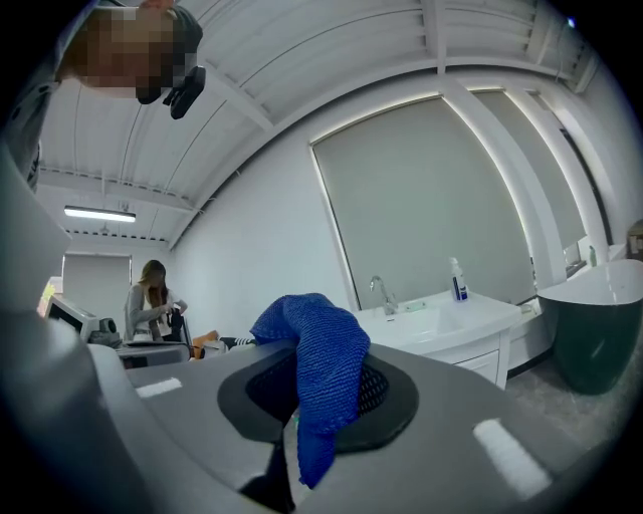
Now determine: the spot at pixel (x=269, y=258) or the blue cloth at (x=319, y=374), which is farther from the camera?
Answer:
spot at pixel (x=269, y=258)
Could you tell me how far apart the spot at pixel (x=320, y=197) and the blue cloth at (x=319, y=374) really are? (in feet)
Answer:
4.2
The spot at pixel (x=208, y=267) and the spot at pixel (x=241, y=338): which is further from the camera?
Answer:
spot at pixel (x=208, y=267)
